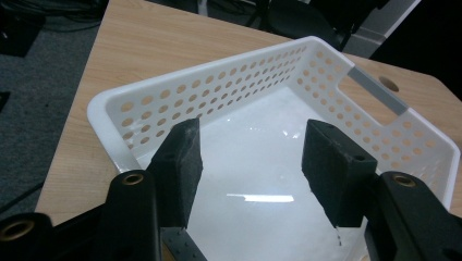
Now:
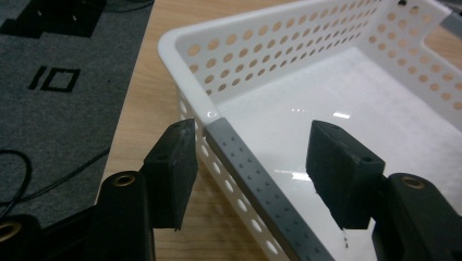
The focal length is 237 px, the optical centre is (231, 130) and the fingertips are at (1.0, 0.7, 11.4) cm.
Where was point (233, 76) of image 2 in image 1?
[170, 123]
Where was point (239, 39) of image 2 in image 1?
[172, 93]
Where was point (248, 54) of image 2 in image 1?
[184, 104]
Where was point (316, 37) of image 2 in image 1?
[249, 83]
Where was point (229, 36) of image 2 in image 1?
[162, 92]
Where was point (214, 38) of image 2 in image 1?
[147, 95]
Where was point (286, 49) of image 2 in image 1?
[221, 95]
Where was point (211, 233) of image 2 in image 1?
out of view
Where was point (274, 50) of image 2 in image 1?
[209, 97]
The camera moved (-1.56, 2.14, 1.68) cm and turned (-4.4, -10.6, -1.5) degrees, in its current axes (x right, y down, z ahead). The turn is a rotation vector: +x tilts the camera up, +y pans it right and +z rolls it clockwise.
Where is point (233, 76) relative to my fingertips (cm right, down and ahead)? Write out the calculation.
In image 1: (170, 123)
Lens distortion: small
Corrected for the turn = (170, 123) rotated by (4.4, 10.6, 1.5) degrees = (215, 104)
Shift in y = 104 − 76 = 28 px
Pixels from centre = 104 − 130 = -26 px
Depth = (focal length × move down − pixels from centre × move ahead) / shift = (237 × 2.14 − (-26) × 1.68) / 28 = (507.18 − (-43.68)) / 28 = 550.86 / 28 = 19.7 cm
Right of the camera = (x − centre x) × depth / focal length = (233 − 231) × 19.7 / 237 = 0.2 cm
Down from the camera = (y − centre y) × depth / focal length = (76 − 130) × 19.7 / 237 = -4.5 cm
From the fingertips = (right, down, depth) − fingertips = (0.2, -4.5, 19.7) − (1.0, 0.7, 11.4) = (-0.8, -5.2, 8.3) cm
Between the fingers? no
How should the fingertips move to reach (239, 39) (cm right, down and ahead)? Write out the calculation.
In image 1: (172, 93)
Lens distortion: small
Corrected for the turn = (172, 93) rotated by (4.4, 10.6, 1.5) degrees = (218, 74)
Shift in y = 74 − 39 = 35 px
Pixels from centre = 74 − 130 = -56 px
Depth = (focal length × move down − pixels from centre × move ahead) / shift = (237 × 2.14 − (-56) × 1.68) / 35 = (507.18 − (-94.08)) / 35 = 601.26 / 35 = 17.2 cm
Right of the camera = (x − centre x) × depth / focal length = (239 − 231) × 17.2 / 237 = 0.6 cm
Down from the camera = (y − centre y) × depth / focal length = (39 − 130) × 17.2 / 237 = -6.6 cm
From the fingertips = (right, down, depth) − fingertips = (0.6, -6.6, 17.2) − (1.0, 0.7, 11.4) = (-0.4, -7.3, 5.8) cm
Between the fingers? no
